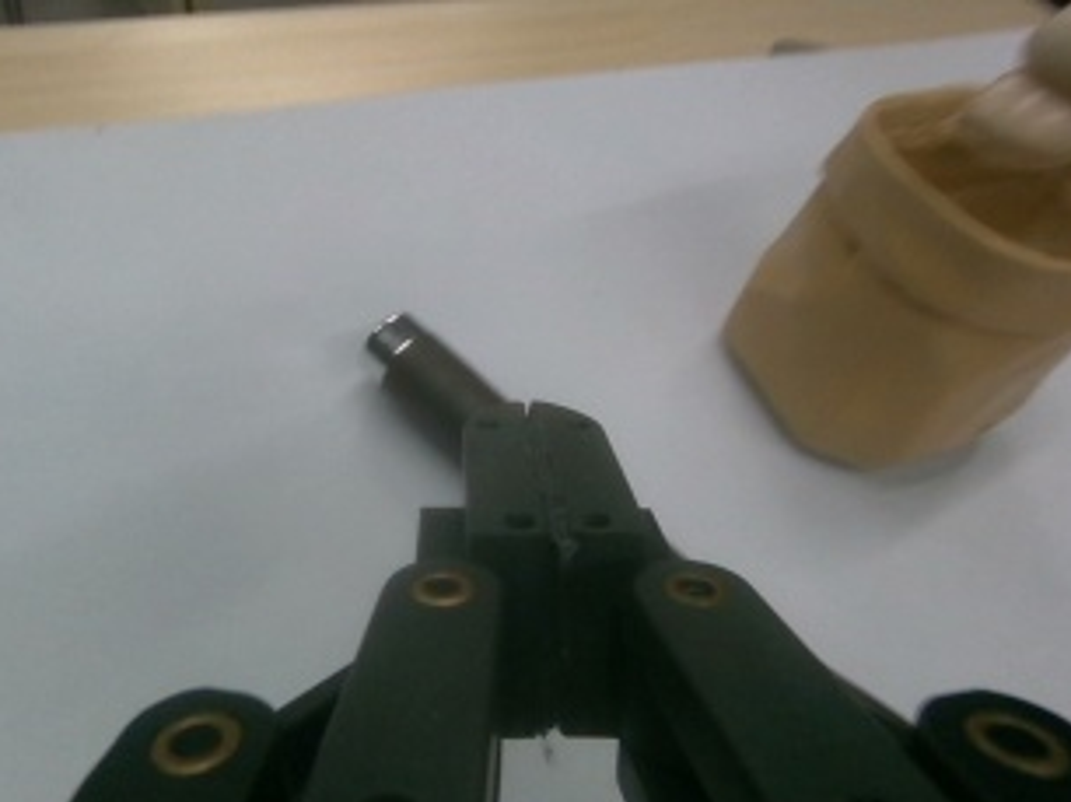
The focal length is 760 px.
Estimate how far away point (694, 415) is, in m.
0.21
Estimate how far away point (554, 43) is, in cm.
35.9
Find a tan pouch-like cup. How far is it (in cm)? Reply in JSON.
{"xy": [950, 267], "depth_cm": 15.5}
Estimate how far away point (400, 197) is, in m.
0.24
